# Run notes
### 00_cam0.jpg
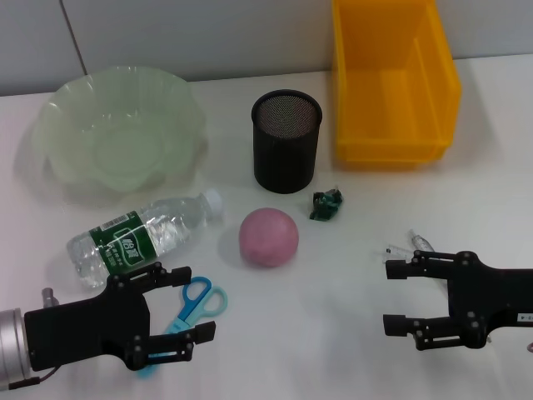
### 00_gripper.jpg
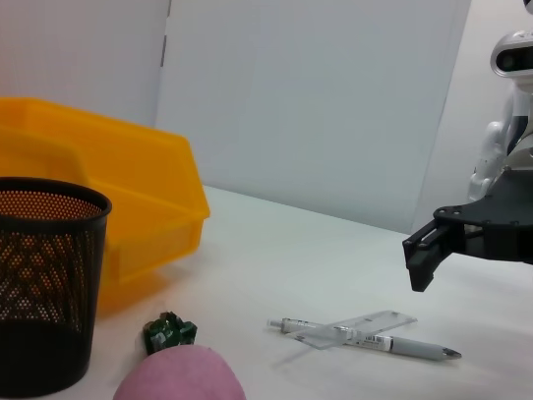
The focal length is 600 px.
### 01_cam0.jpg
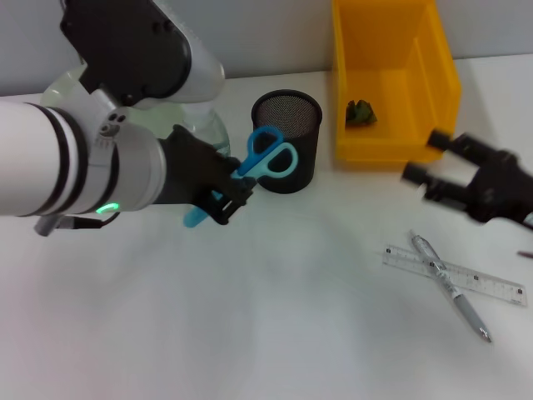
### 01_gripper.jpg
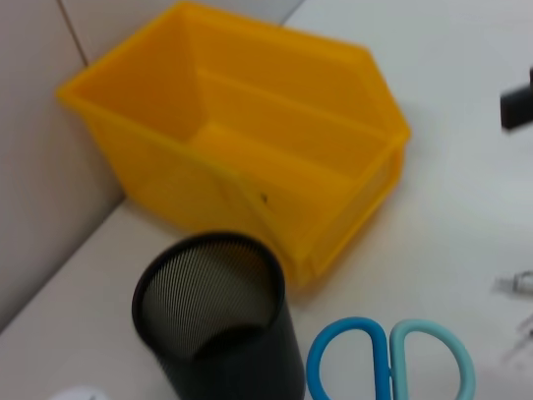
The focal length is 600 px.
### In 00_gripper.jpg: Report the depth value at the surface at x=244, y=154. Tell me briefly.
I'd say 87.6 centimetres.

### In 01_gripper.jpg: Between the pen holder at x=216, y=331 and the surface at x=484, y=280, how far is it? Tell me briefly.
Best guess: 18.6 centimetres.

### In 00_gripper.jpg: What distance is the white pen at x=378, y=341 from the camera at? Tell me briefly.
I'd estimate 46.3 centimetres.

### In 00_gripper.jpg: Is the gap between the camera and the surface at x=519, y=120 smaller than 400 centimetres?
Yes

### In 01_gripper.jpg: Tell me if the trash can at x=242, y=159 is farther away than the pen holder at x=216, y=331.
Yes

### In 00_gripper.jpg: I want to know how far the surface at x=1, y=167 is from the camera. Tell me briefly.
It's 43.6 centimetres away.

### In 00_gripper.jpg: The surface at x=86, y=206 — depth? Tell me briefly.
Roughly 37.2 centimetres.

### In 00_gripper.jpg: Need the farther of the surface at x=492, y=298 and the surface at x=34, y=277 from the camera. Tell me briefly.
Probably the surface at x=492, y=298.

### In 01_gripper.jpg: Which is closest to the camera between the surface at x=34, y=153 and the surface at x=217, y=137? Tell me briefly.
Should be the surface at x=34, y=153.

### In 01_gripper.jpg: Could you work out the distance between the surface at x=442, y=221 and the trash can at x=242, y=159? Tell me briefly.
Best guess: 18.5 centimetres.

